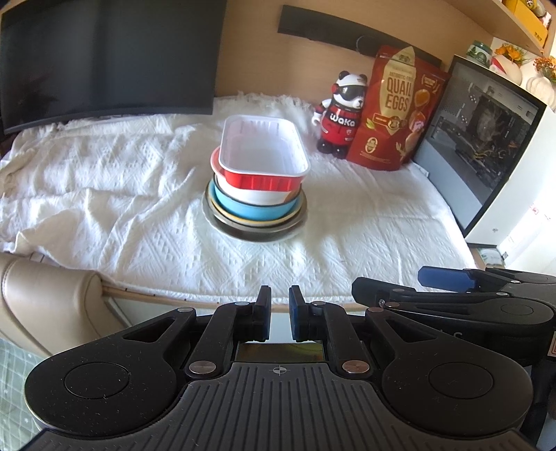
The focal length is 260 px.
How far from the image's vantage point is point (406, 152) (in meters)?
0.696

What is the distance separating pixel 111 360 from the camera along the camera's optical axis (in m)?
0.054

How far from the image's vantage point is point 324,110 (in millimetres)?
640

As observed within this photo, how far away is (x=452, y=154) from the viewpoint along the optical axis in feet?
1.940

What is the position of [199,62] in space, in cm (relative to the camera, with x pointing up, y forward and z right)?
(38.6, 48.7, -18.2)

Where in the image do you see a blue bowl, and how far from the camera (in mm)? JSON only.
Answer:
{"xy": [254, 212], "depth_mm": 375}

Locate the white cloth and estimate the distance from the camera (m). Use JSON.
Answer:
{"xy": [104, 194], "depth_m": 0.415}

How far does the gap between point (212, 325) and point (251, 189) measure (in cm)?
25.6

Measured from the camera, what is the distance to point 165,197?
445mm

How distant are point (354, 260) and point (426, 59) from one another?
0.659 metres

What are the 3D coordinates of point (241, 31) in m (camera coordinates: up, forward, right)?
(0.528, 0.533, -0.099)

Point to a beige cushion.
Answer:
[45,295]

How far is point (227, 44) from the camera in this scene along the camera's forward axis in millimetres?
557

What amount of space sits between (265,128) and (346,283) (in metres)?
0.300

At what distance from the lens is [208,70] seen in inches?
19.78

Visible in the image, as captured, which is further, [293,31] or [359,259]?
[293,31]

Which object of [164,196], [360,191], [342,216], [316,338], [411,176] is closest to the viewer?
[316,338]

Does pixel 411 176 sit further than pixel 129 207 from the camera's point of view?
Yes

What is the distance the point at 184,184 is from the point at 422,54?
756 mm

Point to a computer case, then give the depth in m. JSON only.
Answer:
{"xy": [487, 132], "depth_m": 0.478}

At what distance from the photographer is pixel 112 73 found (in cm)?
45.5
